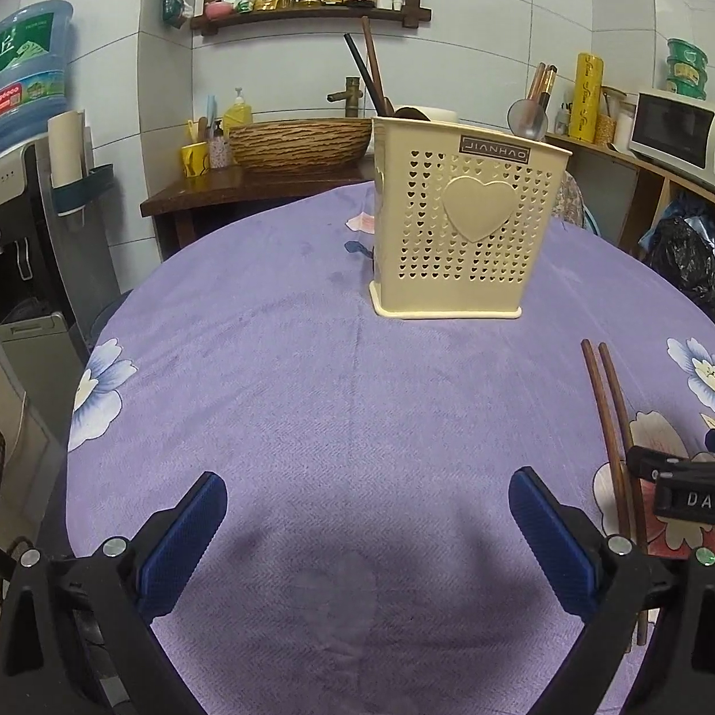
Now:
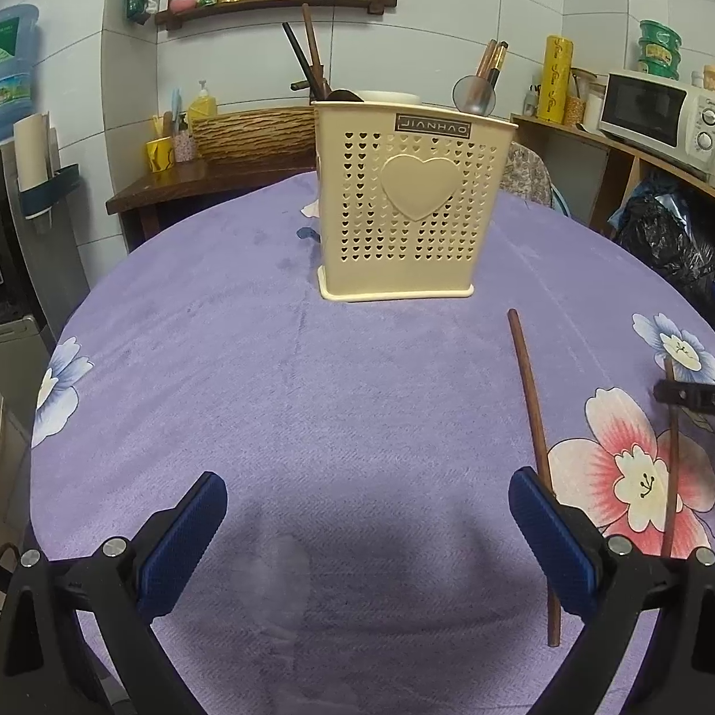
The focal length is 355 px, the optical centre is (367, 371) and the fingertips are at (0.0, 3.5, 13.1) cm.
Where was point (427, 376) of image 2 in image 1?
[483, 397]
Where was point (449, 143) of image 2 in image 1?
[509, 167]
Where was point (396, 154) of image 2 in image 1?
[459, 175]
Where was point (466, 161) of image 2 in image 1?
[523, 186]
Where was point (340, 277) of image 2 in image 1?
[396, 294]
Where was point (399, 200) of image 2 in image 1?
[459, 221]
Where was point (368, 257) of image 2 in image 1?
[425, 275]
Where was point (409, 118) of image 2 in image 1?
[473, 141]
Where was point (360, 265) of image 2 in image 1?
[416, 283]
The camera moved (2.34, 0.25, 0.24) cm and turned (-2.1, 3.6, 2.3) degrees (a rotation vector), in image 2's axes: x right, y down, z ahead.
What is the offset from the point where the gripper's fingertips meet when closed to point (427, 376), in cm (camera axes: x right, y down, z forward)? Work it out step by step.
In image 1: (483, 397)
Lens distortion: too large to triangulate
Estimated depth ≈ 22.0 cm
Right of the camera = (x − centre x) × depth / focal length = (427 − 367) × 22.0 / 355 = 3.7 cm
Down from the camera = (y − centre y) × depth / focal length = (376 − 371) × 22.0 / 355 = 0.3 cm
Offset = (right, down, depth) − fingertips = (3.7, 0.3, 22.0) − (0.0, 3.5, 13.1) = (3.7, -3.2, 8.9) cm
Between the fingers? no
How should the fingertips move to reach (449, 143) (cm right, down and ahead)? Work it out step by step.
In image 1: (509, 167)
Lens distortion: too large to triangulate
Estimated depth ≈ 19.6 cm
Right of the camera ≈ 5.5 cm
Down from the camera ≈ -15.2 cm
Offset = (right, down, depth) − fingertips = (5.5, -15.2, 19.6) − (0.0, 3.5, 13.1) = (5.5, -18.7, 6.5) cm
Between the fingers? no
